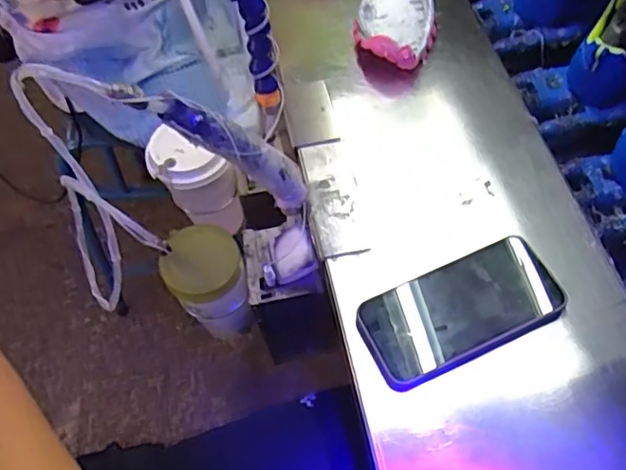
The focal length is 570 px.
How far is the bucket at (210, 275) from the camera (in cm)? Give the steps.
Edge pixels: (214, 226), (214, 337)
Real size across the line of sight ≈ 11.3 cm
Size in pixels = 337 - 226 = 111 px
Depth = focal length × real size / size in pixels = 570 × 11.3 / 111 = 58.0 cm
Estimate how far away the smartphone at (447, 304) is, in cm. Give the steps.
Edge pixels: (370, 351), (546, 270)
Real size across the line of sight ≈ 15.8 cm
Size in pixels = √((546 - 370)² + (351 - 270)²) = 194 px
Depth = focal length × real size / size in pixels = 570 × 15.8 / 194 = 46.4 cm
